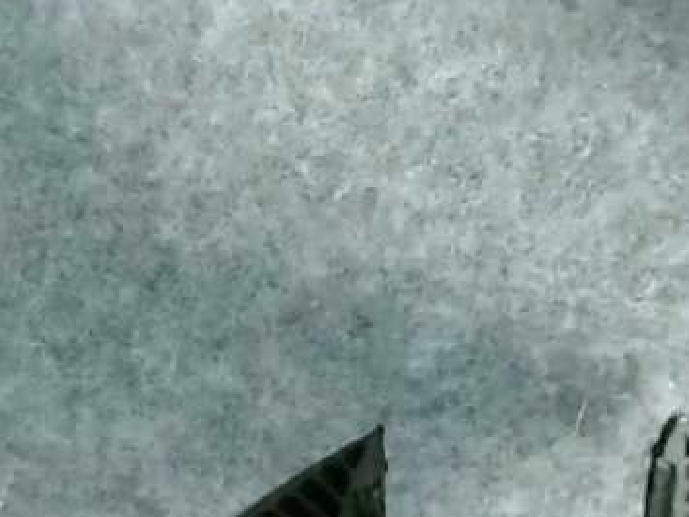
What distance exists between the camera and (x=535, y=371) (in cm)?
13.3

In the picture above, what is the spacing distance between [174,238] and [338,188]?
0.095ft

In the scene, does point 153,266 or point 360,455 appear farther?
point 153,266

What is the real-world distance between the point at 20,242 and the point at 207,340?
0.123ft

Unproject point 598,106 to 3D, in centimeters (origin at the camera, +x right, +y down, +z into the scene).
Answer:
(3.9, -2.3, 13.5)

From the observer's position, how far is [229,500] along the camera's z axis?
5.65 inches

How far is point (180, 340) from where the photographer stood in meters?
0.148

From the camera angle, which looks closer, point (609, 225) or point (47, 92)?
point (609, 225)

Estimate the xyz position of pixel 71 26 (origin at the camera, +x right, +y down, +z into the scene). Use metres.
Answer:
(-0.045, -0.039, 0.157)

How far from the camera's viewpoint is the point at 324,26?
0.479 ft

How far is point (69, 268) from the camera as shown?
0.155 metres

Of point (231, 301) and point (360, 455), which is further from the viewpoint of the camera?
point (231, 301)

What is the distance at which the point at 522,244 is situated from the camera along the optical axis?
0.135 m

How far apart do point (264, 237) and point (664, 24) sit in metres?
0.071

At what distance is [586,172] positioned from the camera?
134 millimetres

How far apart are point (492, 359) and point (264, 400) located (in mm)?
38

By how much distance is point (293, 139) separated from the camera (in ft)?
0.479

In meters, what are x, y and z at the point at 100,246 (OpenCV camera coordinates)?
(-0.041, -0.002, 0.153)

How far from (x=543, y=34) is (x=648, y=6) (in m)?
0.016

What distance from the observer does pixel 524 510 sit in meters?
0.132

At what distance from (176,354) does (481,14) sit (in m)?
0.073
